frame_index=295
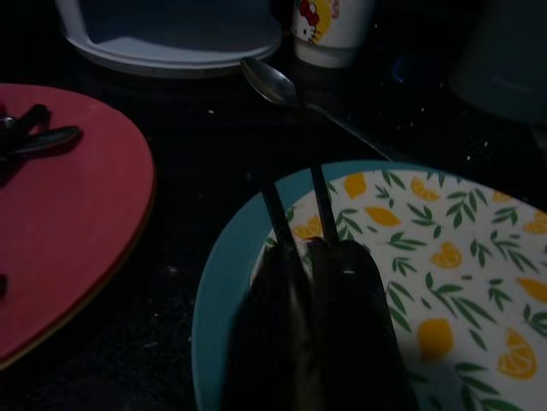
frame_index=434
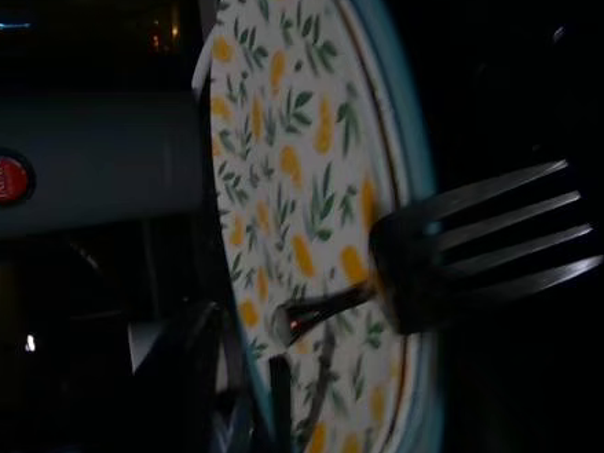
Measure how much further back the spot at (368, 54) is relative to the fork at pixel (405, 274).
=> Approximately 22 mm
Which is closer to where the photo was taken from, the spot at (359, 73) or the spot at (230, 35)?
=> The spot at (359, 73)
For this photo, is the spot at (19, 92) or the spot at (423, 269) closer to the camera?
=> The spot at (423, 269)
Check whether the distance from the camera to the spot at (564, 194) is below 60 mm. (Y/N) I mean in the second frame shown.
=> N
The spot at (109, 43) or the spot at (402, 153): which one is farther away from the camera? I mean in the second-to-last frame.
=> The spot at (109, 43)
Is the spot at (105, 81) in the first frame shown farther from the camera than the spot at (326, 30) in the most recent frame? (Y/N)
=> Y
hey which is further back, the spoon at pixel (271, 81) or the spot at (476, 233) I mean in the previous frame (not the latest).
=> The spoon at pixel (271, 81)
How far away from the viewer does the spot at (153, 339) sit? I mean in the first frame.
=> Approximately 148 mm
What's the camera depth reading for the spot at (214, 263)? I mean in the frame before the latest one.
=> Approximately 151 mm
